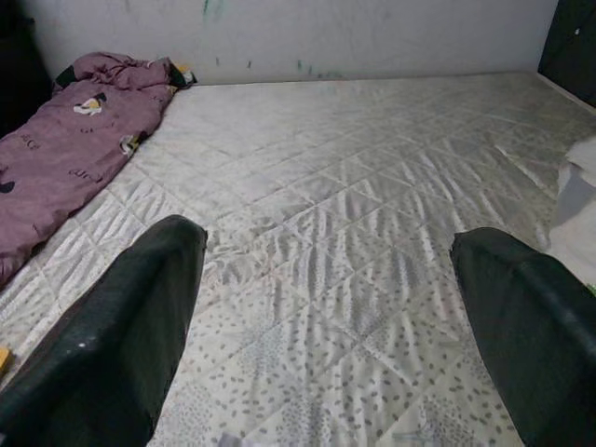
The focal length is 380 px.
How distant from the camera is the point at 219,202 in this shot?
0.803 m

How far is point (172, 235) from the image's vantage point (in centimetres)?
8.3

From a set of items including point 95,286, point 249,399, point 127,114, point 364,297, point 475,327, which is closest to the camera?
point 95,286

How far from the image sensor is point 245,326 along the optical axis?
0.547 m

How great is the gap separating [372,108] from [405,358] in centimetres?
84.2

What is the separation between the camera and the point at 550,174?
814mm

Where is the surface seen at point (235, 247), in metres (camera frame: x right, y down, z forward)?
(-0.113, 0.052, 0.686)

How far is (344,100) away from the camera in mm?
1211

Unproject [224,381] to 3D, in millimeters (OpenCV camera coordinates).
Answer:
(-93, 207, 482)

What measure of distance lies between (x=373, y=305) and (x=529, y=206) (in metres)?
0.406

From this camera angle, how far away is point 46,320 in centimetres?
58.4

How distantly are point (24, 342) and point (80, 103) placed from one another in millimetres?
893

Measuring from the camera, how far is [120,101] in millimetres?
1222

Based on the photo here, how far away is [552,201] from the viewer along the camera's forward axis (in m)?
0.740

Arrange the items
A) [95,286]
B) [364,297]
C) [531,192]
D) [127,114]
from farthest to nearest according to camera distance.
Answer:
[127,114]
[531,192]
[364,297]
[95,286]

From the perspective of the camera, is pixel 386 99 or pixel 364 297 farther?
pixel 386 99

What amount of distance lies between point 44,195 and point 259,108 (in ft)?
2.109

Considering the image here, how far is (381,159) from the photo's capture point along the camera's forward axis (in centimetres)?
90.3

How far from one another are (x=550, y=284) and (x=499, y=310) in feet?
0.050

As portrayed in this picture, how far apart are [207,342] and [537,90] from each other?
4.005 feet

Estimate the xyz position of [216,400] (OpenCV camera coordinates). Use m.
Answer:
(-0.100, 0.223, 0.463)

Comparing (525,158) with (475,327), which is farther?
(525,158)
